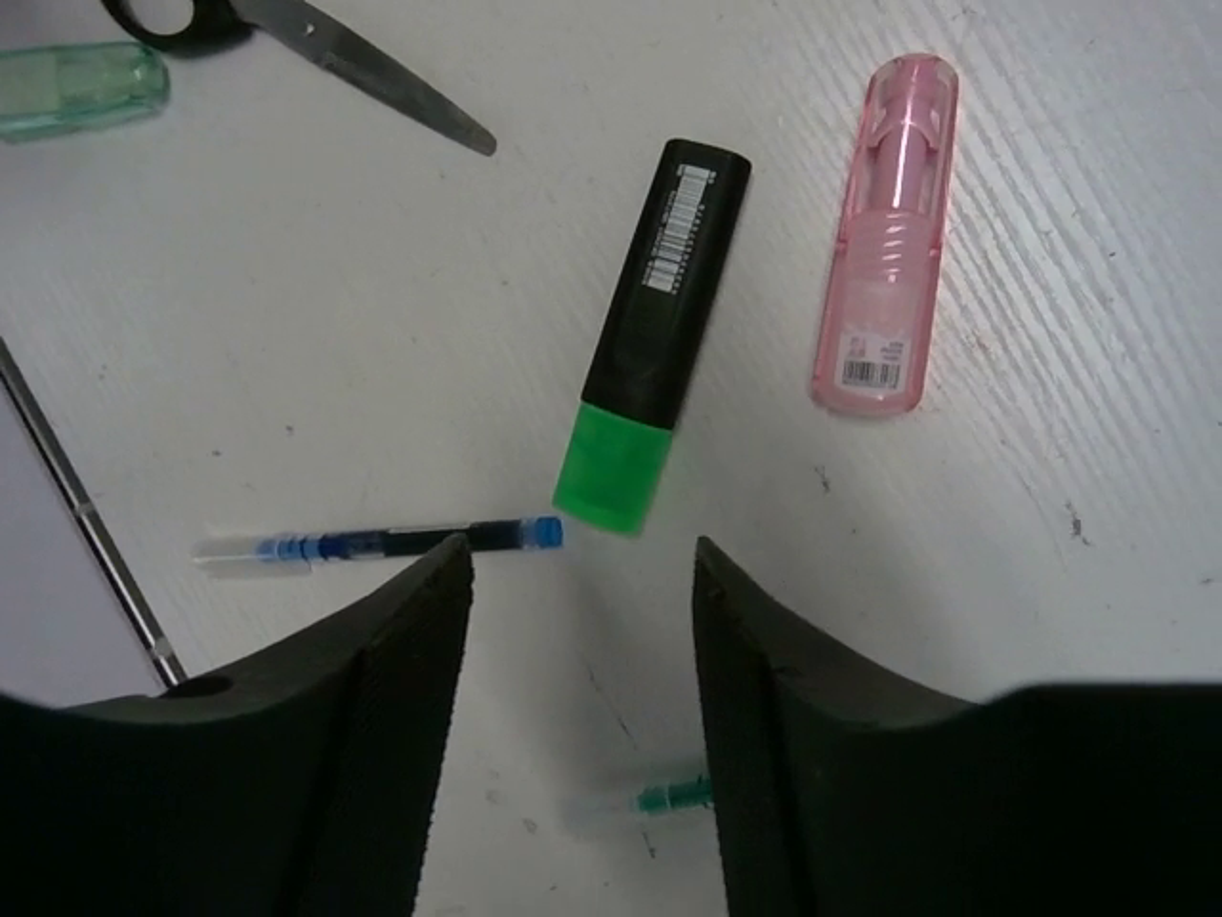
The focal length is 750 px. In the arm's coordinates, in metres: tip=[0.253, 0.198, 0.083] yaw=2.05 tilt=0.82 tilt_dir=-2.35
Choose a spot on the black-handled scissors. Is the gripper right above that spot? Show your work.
Black-handled scissors: pixel (430, 106)
Spot straight below the gripper: (668, 501)
Gap right in the image ≈ -0.072 m
Gap up in the image ≈ 0.115 m
Image right, in the arm's axes = (cos(yaw), sin(yaw)) = (cos(2.05), sin(2.05)) = (-0.461, 0.887)
Image up, in the arm's axes = (-sin(yaw), cos(yaw)) = (-0.887, -0.461)
Move = gap right · image right + gap up · image up = -0.072 · (-0.461, 0.887) + 0.115 · (-0.887, -0.461) = (-0.069, -0.117) m
Goal = tip + move = (0.253, 0.198) + (-0.069, -0.117) = (0.184, 0.081) m
Distance to move = √((-0.069)² + (-0.117)²) = 0.136 m
Lined up (within 0.02 m)? 0.136 ≥ 0.02, so no
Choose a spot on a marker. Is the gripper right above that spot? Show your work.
Marker: pixel (226, 558)
Spot straight below the gripper: (668, 501)
Gap right in the image ≈ -0.166 m
Gap up in the image ≈ -0.031 m
Image right, in the arm's axes = (cos(yaw), sin(yaw)) = (cos(2.05), sin(2.05)) = (-0.461, 0.887)
Image up, in the arm's axes = (-sin(yaw), cos(yaw)) = (-0.887, -0.461)
Move = gap right · image right + gap up · image up = -0.166 · (-0.461, 0.887) + (-0.031) · (-0.887, -0.461) = (0.104, -0.133) m
Goal = tip + move = (0.253, 0.198) + (0.104, -0.133) = (0.357, 0.065) m
Distance to move = √(0.104² + (-0.133)²) = 0.169 m
Lined up (within 0.02 m)? 0.169 ≥ 0.02, so no
